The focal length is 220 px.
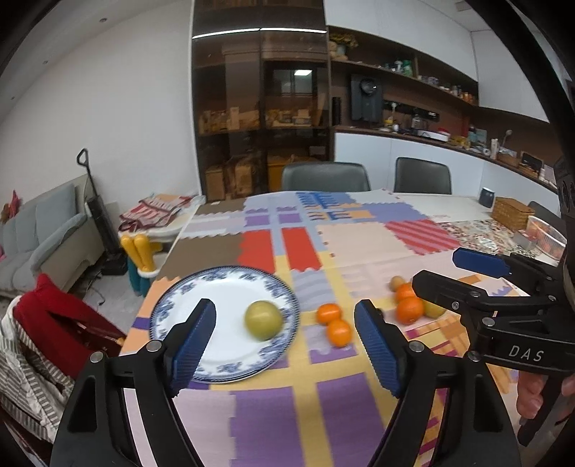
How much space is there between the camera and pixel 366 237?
1.627 ft

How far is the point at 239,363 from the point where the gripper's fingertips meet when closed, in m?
0.149

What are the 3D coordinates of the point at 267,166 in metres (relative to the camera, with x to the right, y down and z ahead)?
(-0.108, -0.483, 1.301)

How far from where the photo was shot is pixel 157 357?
0.065 metres

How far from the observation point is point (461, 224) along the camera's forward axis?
56.7 cm

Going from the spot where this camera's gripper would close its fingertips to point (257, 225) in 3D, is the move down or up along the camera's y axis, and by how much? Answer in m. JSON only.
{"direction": "up", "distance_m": 0.083}

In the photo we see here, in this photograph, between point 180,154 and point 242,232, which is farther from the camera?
point 180,154

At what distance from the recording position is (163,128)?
131.0 cm

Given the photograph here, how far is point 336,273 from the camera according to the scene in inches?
15.15

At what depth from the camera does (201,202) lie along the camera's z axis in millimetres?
1283

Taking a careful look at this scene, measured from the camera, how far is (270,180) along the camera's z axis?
1.336 m

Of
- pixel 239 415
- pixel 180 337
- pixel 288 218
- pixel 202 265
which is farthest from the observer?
pixel 288 218

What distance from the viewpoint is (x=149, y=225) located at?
45.45 inches

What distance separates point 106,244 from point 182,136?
3.783ft

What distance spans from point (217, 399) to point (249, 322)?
0.102 meters

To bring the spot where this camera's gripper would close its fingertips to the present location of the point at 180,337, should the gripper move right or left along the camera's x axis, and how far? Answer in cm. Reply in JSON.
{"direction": "left", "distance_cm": 4.3}

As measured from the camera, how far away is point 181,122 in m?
1.323

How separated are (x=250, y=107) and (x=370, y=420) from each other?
1.474m

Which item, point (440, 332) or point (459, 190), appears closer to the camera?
point (440, 332)

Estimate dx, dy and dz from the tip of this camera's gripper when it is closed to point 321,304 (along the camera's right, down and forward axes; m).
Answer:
(0.055, 0.055, 0.191)

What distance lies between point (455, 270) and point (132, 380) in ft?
1.712

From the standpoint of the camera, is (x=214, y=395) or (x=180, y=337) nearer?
(x=180, y=337)

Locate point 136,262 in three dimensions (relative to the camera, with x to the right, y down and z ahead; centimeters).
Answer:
(-91.6, 11.0, 113.3)

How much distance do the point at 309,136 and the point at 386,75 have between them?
86.5 cm

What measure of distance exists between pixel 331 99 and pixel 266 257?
47.03 inches

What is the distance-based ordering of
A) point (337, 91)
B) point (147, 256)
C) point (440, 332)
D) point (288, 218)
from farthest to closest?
point (337, 91) → point (147, 256) → point (288, 218) → point (440, 332)

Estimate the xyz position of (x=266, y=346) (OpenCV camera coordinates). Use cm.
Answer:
(-2.3, 12.4, 24.8)
